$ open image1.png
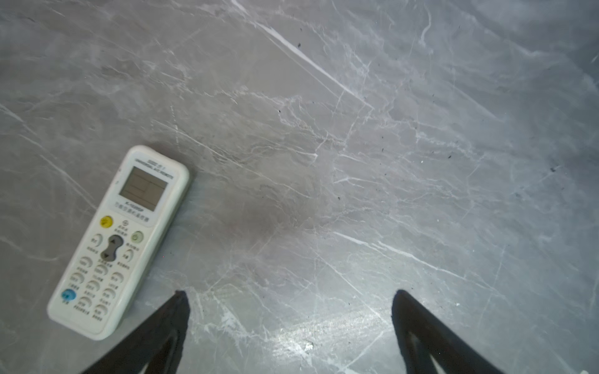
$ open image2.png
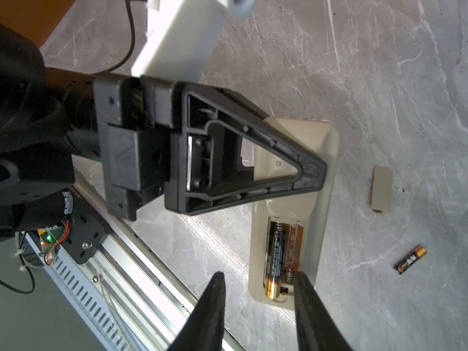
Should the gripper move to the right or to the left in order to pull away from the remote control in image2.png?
Left
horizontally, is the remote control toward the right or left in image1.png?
Left
